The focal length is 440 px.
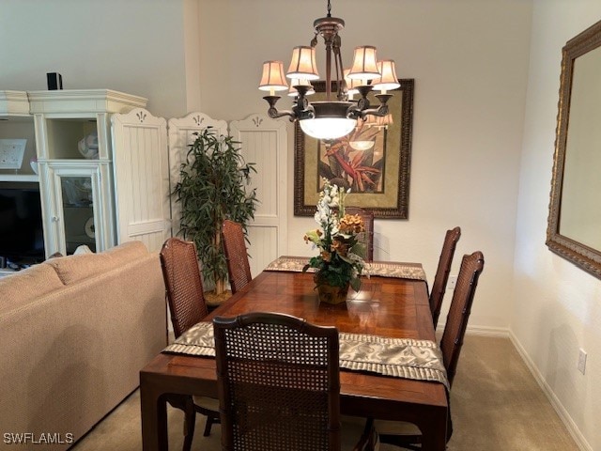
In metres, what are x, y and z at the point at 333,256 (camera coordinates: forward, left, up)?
(2.10, -0.16, -0.15)

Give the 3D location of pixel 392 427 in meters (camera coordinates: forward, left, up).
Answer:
(1.77, -0.37, -0.82)

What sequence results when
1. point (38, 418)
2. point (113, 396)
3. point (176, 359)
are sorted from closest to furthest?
1. point (176, 359)
2. point (38, 418)
3. point (113, 396)

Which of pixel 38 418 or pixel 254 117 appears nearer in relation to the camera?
pixel 38 418

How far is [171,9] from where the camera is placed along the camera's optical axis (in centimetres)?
374

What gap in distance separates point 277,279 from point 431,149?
192 centimetres

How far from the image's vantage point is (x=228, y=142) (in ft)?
12.4

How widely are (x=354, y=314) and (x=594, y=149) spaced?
59.6 inches

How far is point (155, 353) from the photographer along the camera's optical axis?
2928 millimetres

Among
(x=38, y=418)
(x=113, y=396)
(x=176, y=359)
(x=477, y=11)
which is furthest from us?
(x=477, y=11)

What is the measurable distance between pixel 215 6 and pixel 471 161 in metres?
2.65

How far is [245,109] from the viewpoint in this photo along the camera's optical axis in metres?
3.99

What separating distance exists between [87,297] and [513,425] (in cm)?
246

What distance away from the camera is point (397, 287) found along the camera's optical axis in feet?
8.09

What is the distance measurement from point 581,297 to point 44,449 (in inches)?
112

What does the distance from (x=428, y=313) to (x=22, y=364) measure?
1835mm

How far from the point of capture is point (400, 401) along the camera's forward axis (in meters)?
1.36

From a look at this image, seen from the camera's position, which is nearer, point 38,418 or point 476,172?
point 38,418

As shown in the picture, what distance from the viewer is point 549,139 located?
294cm

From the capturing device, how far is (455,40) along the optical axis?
3.55 m

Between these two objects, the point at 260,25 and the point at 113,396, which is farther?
the point at 260,25

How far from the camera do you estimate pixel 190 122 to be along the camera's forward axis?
380cm

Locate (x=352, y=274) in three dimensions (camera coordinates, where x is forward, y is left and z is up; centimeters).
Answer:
(210, -25, -24)
